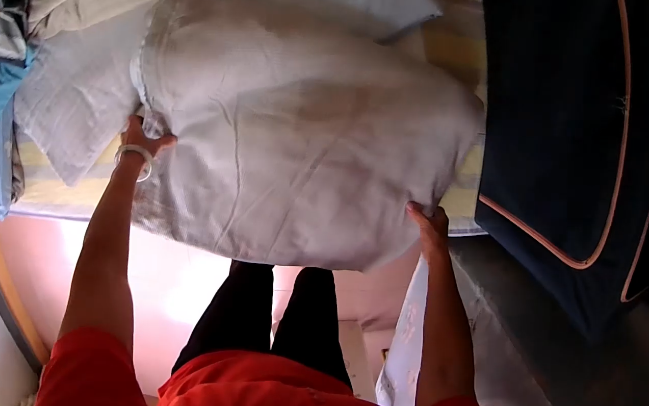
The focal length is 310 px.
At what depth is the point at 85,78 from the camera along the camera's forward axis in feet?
1.326

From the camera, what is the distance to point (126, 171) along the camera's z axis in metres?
0.377

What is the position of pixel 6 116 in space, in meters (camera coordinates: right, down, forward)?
(-0.641, -0.164, 0.370)

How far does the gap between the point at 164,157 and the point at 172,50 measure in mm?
224

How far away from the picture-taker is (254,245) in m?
0.581

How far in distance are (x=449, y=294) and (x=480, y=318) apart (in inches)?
13.74

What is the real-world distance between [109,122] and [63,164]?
0.141m

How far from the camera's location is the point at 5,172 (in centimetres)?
41.8

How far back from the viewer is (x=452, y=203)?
0.639 meters

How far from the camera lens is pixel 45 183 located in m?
0.520

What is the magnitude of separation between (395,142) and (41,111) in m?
0.686

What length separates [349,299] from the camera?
1.289m

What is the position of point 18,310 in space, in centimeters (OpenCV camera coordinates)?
(-174.8, 73.2, 110.2)

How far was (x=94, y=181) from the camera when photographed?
53.7 cm

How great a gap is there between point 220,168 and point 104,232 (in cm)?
24.6

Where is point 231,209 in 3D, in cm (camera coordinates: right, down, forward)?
(-16.4, 1.2, 53.9)

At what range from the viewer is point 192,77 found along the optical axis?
370mm
